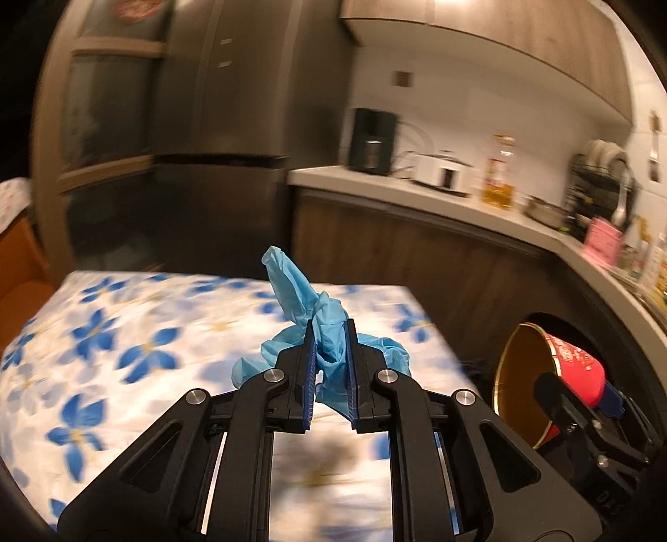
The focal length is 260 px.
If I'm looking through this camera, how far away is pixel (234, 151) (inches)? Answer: About 29.1 inches
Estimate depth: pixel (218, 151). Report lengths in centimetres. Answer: About 75.3 centimetres
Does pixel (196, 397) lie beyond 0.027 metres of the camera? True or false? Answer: True
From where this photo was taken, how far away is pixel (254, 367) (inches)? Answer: About 4.6 inches
